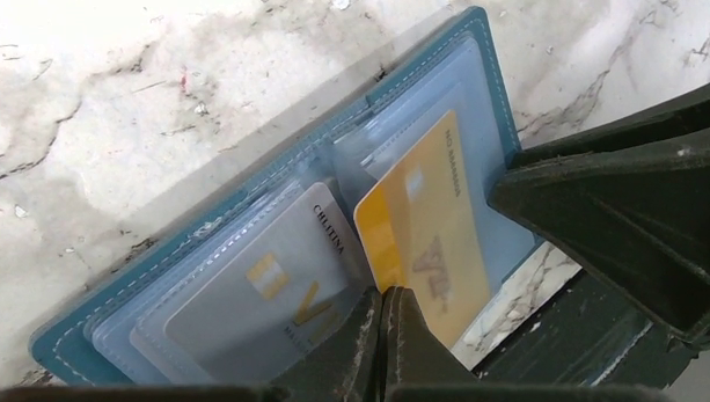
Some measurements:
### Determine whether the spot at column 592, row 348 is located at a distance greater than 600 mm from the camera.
nope

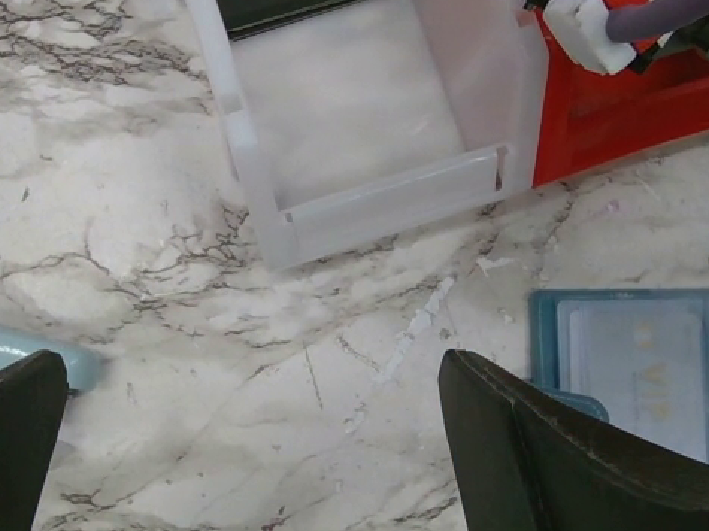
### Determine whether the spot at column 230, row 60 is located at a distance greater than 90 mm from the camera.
yep

